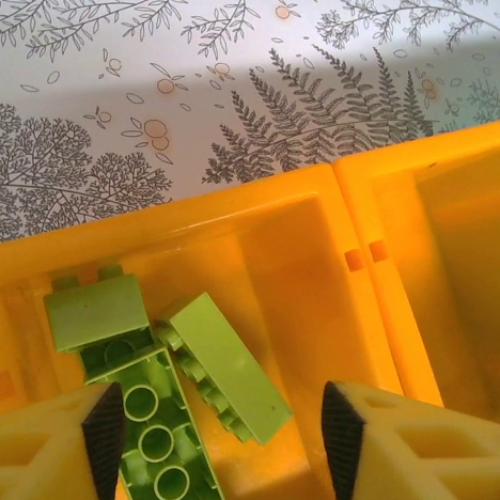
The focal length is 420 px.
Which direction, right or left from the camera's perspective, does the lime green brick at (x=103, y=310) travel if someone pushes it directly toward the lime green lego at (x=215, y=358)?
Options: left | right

right

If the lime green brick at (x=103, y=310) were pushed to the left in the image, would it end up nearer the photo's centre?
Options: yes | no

no

